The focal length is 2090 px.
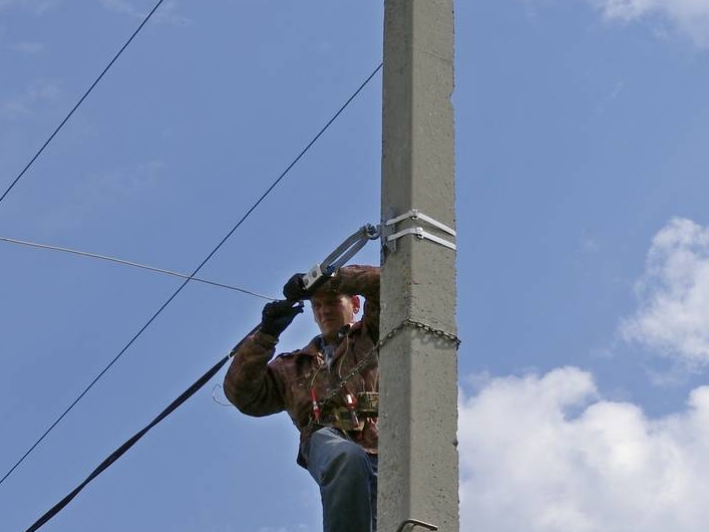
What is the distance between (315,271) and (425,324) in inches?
38.6

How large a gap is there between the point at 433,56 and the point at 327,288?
981mm

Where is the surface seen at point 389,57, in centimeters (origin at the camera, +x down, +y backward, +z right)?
(-75, -757, 13)

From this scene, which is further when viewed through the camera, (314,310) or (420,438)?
(314,310)

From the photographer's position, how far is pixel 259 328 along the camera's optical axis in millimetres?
8469

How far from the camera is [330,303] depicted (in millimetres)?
8743

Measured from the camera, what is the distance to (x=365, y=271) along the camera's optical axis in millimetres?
7819

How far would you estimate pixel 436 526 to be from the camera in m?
6.60

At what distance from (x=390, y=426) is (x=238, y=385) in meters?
1.96

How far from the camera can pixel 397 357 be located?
6.91 meters

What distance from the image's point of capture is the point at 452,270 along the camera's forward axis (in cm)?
716

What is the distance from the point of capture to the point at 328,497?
801cm

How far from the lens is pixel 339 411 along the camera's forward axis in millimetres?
8456

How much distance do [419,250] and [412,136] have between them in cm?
45

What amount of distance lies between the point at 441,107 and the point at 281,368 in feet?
5.77

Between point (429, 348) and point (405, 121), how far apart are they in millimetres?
893

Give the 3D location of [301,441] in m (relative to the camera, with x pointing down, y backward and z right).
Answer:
(0.72, -8.59, -0.22)

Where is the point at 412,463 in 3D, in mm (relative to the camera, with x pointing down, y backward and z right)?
(629, -6647, 186)

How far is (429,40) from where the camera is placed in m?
7.54
